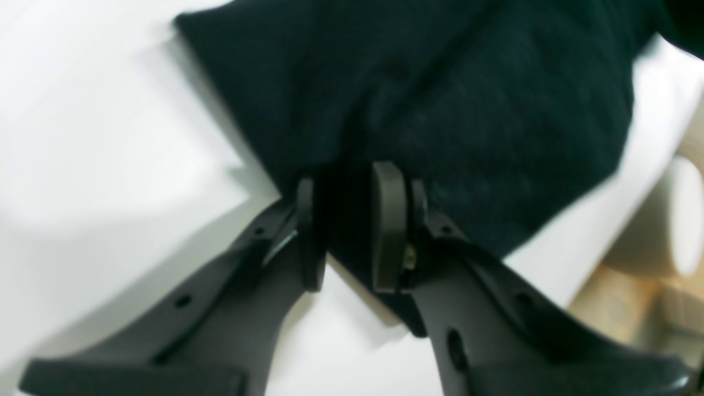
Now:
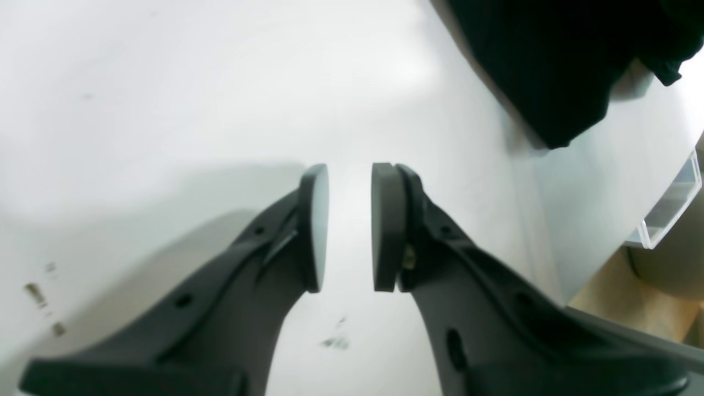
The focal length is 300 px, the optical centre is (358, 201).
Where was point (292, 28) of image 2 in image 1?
[67, 88]
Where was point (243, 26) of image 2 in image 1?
out of view
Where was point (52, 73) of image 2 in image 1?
out of view
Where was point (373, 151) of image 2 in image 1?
hidden
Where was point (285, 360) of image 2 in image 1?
out of view
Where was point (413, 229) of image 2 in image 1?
on the gripper
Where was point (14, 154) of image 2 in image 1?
out of view
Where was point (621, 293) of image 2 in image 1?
hidden
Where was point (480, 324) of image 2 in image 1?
on the gripper
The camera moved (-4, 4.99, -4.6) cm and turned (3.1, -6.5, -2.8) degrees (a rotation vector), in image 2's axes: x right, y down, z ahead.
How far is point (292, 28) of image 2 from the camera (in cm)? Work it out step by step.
Same point in image 1: (67, 88)
Lens distortion: small
Without the rotation = (67, 88) rotated by (-3.1, 6.5, 2.8) degrees = (136, 104)
Shift in x = 136 - 292 = -156 px
Pixels from centre = 136 - 358 = -222 px
Depth = (focal length * move right - pixels from centre * move ahead) / shift = (300 * (-4) - (-222) * (-4.6)) / (-156) = (-1200 - 1021.2) / (-156) = -2221.2 / (-156) = 14.2 cm
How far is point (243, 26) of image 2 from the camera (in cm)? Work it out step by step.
Same point in image 1: out of view, so can't triangulate
Estimated depth: about 13.3 cm
